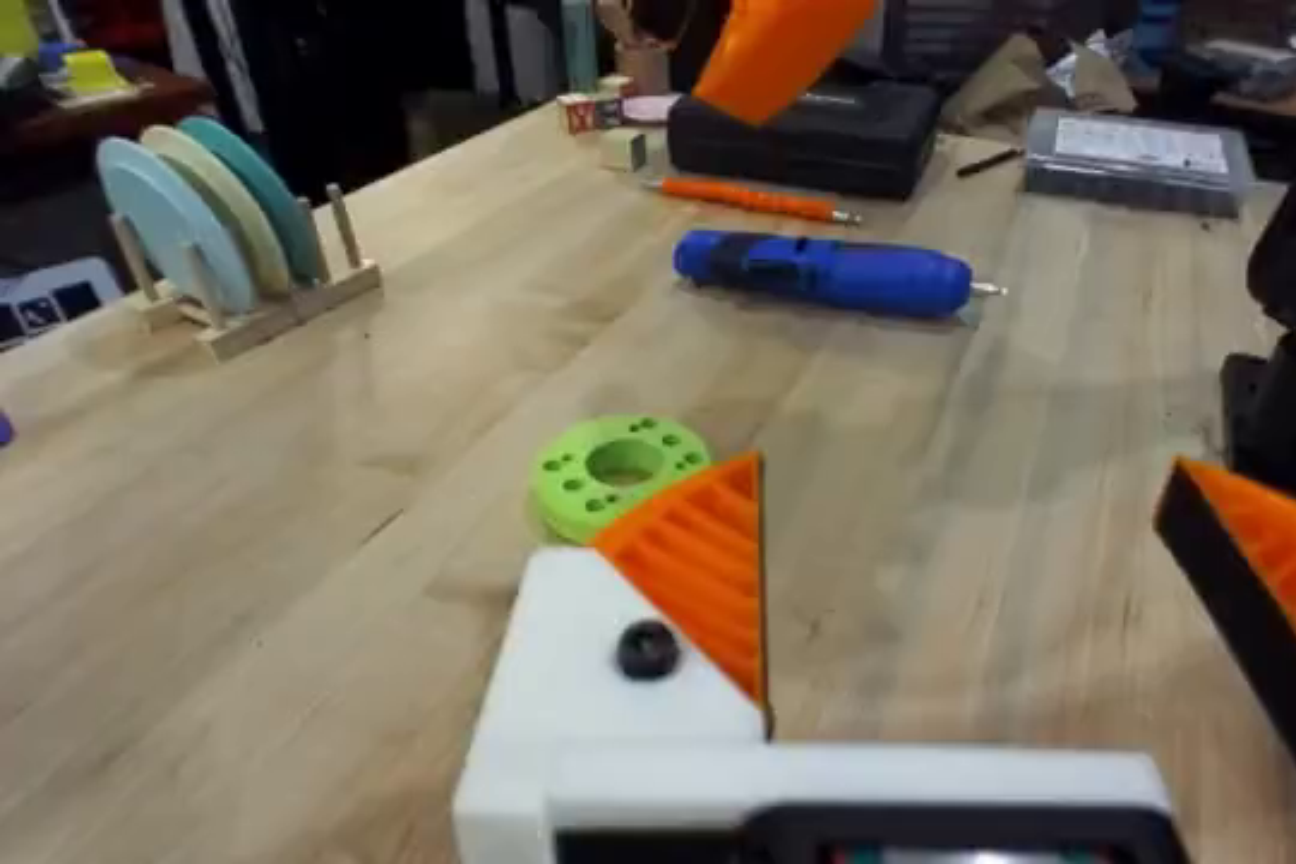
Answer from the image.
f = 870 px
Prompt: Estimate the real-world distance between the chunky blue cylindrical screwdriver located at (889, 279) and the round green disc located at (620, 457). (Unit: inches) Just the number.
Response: 9.2

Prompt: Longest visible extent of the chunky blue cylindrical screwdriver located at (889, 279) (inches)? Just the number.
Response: 9.5

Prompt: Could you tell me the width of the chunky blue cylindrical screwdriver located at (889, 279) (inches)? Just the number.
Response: 1.6

